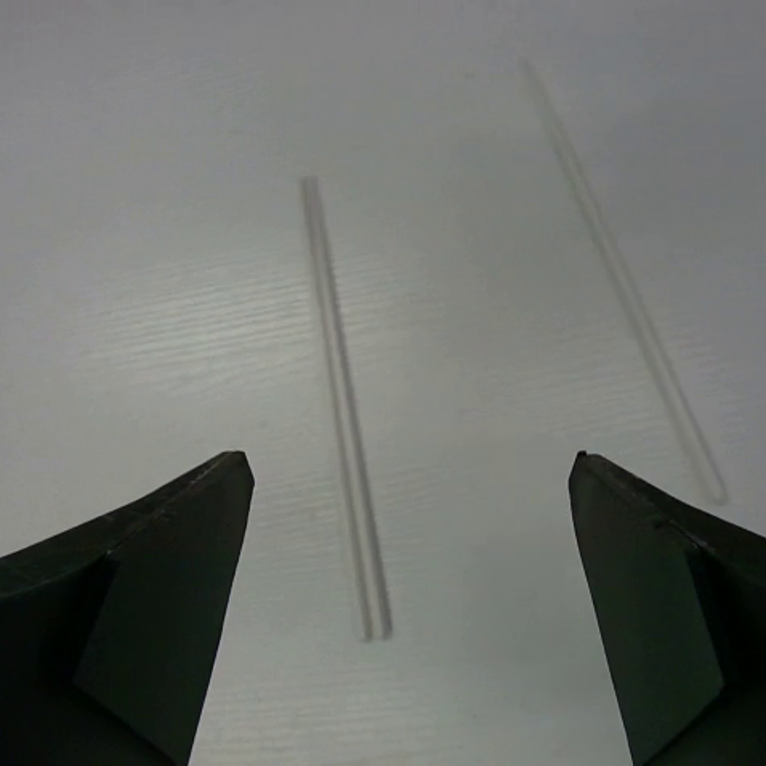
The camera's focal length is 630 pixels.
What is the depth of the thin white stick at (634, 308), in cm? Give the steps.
True size ≈ 23.5 cm
Edges: (525, 59), (721, 504)
Size in the image = √((721 - 525)² + (504 - 59)²) = 486 px
Distance from the camera = focal length · true size / size in the image = 630 · 23.5 / 486 = 30.5 cm
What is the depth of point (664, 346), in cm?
29.3
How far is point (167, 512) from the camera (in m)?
0.10
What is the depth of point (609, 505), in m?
0.12
